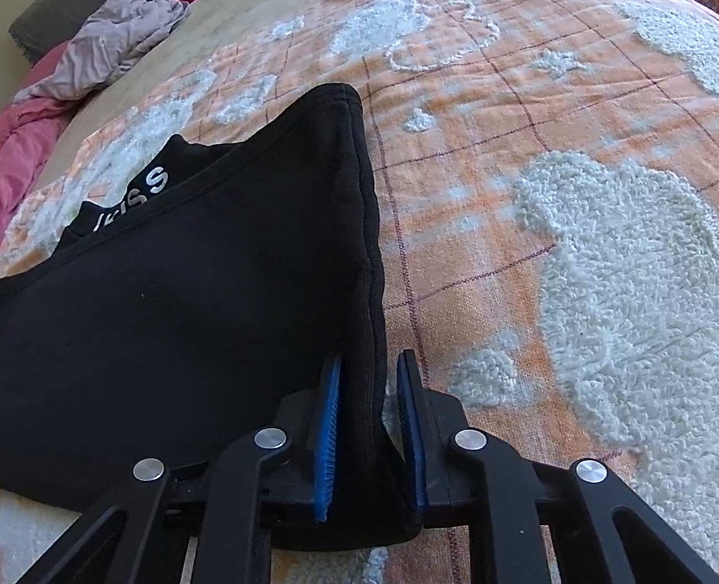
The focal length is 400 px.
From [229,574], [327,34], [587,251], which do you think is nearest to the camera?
[229,574]

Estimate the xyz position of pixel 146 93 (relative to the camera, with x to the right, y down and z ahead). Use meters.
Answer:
(-0.358, -0.323, 0.533)

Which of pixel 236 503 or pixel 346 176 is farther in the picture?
pixel 346 176

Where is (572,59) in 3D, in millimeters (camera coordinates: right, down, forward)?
(126, -136, 181)

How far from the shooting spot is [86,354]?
19.0 centimetres

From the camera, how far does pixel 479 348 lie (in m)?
0.127

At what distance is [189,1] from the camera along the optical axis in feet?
3.581

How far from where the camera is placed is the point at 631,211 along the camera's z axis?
0.127m

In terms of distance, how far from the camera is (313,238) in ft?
0.522

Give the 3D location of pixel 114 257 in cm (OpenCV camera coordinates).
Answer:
(-16.1, -2.0, 22.5)

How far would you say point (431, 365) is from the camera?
0.132m

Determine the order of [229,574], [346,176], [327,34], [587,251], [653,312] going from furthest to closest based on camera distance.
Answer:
[327,34] → [346,176] → [587,251] → [653,312] → [229,574]

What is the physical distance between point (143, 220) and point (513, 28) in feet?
0.944

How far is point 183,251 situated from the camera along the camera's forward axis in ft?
0.646

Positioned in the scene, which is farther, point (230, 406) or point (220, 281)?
point (220, 281)

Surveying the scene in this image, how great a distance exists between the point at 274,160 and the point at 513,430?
0.538ft

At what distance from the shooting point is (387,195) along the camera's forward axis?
183mm

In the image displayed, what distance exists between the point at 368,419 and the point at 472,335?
47 mm

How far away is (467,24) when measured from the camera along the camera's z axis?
9.58 inches

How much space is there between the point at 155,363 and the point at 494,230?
161 mm

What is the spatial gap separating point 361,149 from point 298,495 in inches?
5.68

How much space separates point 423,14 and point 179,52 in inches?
22.14

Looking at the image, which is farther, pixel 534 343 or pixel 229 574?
pixel 534 343
